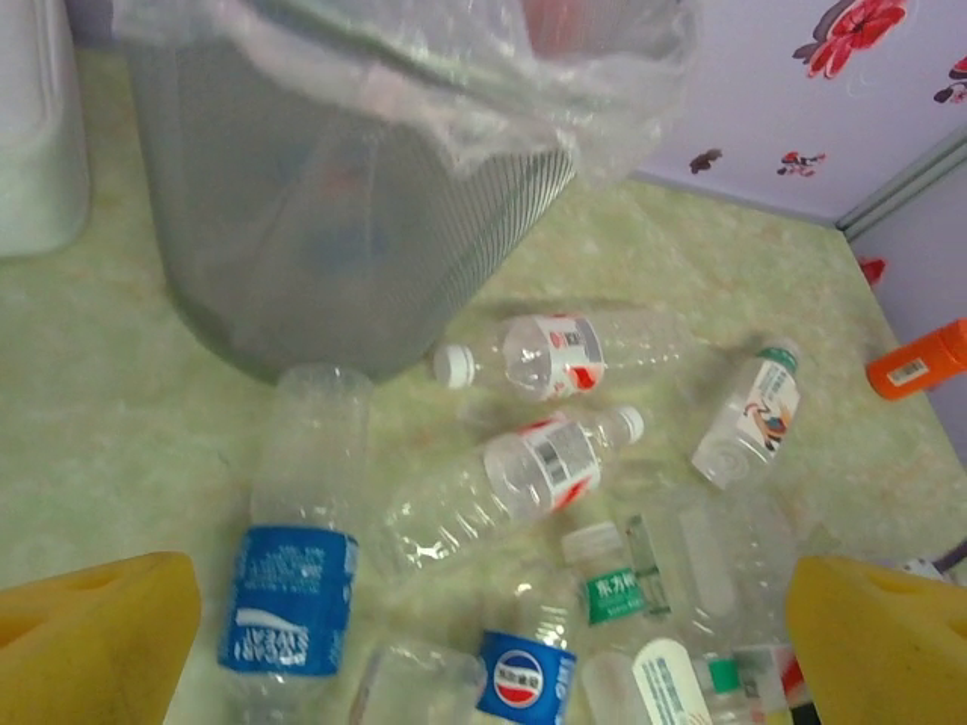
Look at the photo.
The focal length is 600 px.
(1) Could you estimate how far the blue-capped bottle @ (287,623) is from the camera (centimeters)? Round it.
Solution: Roughly 29 cm
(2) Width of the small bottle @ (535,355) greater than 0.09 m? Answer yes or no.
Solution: No
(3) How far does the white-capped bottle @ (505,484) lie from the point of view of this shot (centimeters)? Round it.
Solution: Roughly 37 cm
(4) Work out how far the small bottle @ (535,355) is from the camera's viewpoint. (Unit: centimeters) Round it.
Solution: Roughly 44 cm
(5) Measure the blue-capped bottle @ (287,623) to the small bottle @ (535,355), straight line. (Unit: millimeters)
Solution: Roughly 240 mm
